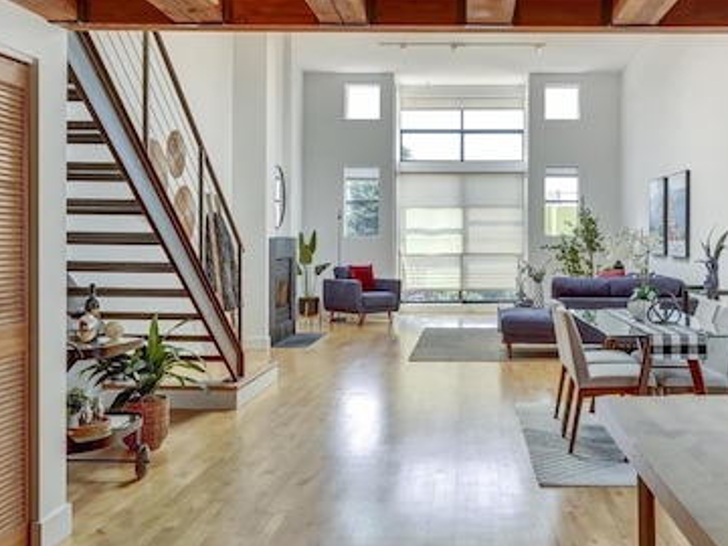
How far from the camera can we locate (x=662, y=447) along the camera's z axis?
179 centimetres

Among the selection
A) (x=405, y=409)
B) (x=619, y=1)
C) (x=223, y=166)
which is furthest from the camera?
(x=223, y=166)

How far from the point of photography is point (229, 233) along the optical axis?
25.2 feet

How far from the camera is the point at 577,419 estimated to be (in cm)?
466

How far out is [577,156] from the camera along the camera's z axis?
41.8 feet

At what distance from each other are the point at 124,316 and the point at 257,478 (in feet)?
7.48

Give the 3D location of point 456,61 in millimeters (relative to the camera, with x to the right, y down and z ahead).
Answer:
(1370, -3135, 12020)

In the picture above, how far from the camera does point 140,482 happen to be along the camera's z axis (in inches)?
178

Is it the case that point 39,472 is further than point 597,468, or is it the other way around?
point 597,468

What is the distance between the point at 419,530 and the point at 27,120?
7.65 feet

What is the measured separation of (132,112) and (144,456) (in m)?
2.61

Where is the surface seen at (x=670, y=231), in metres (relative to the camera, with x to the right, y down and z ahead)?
(3.50, -0.47, 9.09)

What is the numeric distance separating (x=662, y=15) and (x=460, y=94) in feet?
34.1

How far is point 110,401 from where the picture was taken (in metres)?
5.67

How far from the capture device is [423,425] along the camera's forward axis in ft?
18.3

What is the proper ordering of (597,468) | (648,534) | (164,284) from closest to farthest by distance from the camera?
(648,534), (597,468), (164,284)

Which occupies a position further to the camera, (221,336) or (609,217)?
(609,217)

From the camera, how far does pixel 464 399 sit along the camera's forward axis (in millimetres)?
6386

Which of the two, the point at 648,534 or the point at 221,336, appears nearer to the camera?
the point at 648,534

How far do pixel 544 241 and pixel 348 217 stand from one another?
10.3 ft

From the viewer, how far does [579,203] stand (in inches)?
499

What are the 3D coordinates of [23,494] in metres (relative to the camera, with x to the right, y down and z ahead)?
(-1.33, 0.87, 3.52)

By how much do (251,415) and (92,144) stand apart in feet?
7.23
